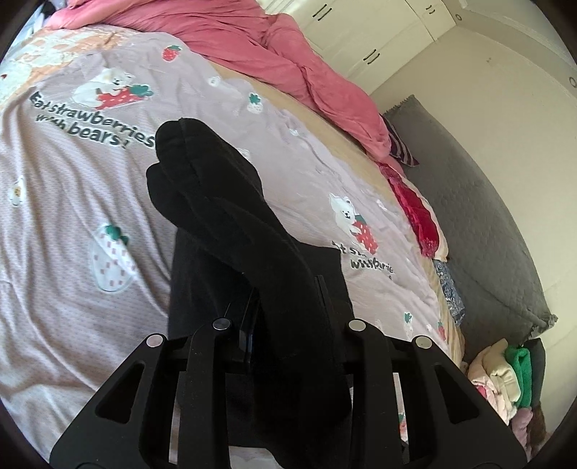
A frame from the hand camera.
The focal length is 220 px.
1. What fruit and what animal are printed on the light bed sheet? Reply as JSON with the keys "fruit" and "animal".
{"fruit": "strawberry", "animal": "bear"}
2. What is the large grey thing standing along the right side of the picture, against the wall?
It is the padded grey headboard of a bed.
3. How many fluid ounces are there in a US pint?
There are 16 US fluid ounces in a US pint.
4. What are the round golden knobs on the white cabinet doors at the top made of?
They're not round golden knobs; the handles are dark bars.
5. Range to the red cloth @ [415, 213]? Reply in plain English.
The depth of the red cloth @ [415, 213] is 40.0 inches.
